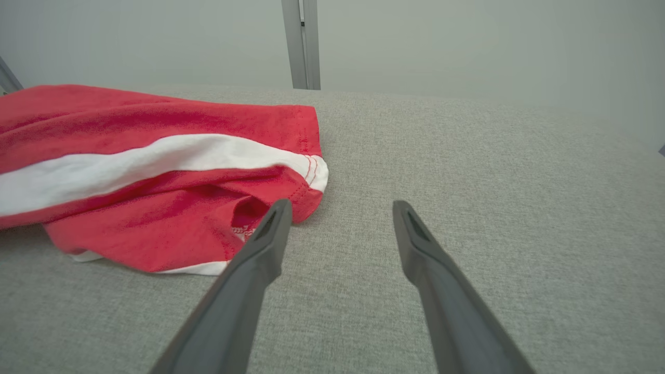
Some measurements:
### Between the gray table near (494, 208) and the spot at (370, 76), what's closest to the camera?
Closer: the gray table near (494, 208)

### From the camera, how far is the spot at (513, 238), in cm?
I'd say 17.1 cm.

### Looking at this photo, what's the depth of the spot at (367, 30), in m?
I'd say 0.565 m.

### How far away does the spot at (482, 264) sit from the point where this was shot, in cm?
Approximately 15.8 cm.

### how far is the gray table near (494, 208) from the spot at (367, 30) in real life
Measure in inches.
20.5 in or so.

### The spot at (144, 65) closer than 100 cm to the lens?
Yes.

